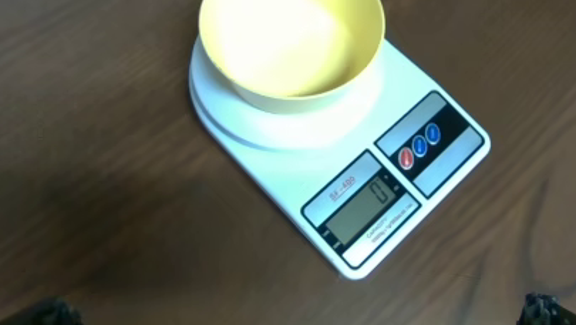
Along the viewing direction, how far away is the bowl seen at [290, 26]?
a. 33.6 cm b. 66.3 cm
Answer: a.
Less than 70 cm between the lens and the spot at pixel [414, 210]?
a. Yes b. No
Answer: a.
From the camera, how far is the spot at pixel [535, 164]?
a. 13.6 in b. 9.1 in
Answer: a.
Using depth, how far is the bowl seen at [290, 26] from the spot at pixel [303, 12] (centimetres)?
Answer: 1.4 cm.
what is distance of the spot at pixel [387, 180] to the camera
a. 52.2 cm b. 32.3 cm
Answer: b.
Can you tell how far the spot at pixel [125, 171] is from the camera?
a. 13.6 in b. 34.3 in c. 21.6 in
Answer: a.
